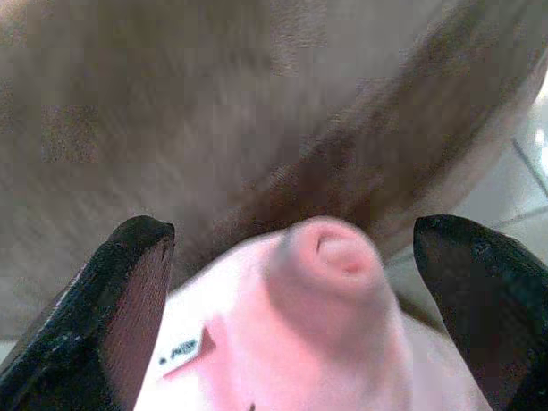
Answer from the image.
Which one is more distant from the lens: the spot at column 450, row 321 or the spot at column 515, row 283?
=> The spot at column 450, row 321
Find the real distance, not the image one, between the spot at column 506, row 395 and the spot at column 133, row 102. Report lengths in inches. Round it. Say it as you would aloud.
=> Five inches
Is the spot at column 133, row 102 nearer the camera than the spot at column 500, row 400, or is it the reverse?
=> The spot at column 500, row 400
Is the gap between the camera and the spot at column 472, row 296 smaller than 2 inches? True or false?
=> False
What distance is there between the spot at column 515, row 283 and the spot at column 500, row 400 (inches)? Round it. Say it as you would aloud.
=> One inch
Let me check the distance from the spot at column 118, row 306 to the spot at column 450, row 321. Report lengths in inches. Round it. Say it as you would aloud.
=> Three inches
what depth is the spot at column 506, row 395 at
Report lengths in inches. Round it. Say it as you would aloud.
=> Three inches
